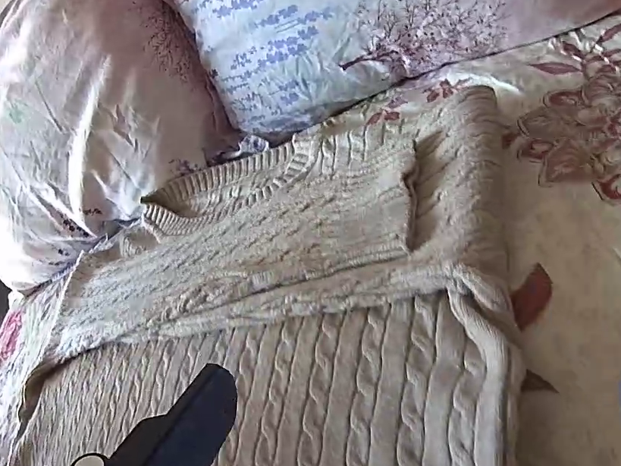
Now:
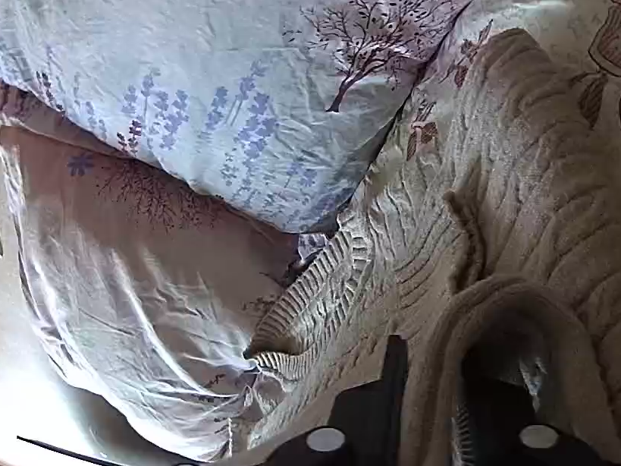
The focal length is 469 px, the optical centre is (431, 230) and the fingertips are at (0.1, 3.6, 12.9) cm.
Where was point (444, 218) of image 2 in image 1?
[405, 150]
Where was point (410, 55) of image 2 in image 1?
[407, 67]
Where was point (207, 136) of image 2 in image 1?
[254, 28]
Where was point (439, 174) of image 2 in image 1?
[402, 134]
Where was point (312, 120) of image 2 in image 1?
[326, 65]
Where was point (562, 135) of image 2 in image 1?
[490, 139]
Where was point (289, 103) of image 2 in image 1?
[324, 45]
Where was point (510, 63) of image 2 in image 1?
[480, 99]
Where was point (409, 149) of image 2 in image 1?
[371, 119]
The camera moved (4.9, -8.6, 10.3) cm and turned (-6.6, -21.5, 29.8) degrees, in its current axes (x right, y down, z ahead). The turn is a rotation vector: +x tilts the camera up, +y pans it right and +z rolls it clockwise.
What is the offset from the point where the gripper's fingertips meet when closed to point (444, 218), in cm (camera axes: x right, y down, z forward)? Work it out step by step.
In image 1: (405, 150)
Lens distortion: small
With the camera's turn undone = (405, 150) rotated by (6.6, 21.5, -29.8) degrees = (525, 70)
Shift in y = 70 - 218 = -148 px
Pixels from centre = 70 - 230 = -160 px
Depth = (focal length * move down - pixels from centre * move ahead) / shift = (469 * (-8.6) - (-160) * 10.3) / (-148) = (-4033.4 - (-1648)) / (-148) = -2385.4 / (-148) = 16.1 cm
Right of the camera = (x - centre x) * depth / focal length = (444 - 431) * 16.1 / 469 = 0.4 cm
Down from the camera = (y - centre y) * depth / focal length = (218 - 230) * 16.1 / 469 = -0.4 cm
Offset = (right, down, depth) - fingertips = (0.4, -0.4, 16.1) - (0.1, 3.6, 12.9) = (0.3, -4.0, 3.2) cm
Is that point where the fingertips would close? no
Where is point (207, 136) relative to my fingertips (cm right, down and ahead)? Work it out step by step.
In image 1: (254, 28)
Lens distortion: too large to triangulate
Estimated depth ~ 26.6 cm
Right of the camera ~ -14.1 cm
Down from the camera ~ -5.8 cm
Offset = (right, down, depth) - fingertips = (-14.1, -5.8, 26.6) - (0.1, 3.6, 12.9) = (-14.2, -9.4, 13.7) cm
Is that point where the fingertips would close? no
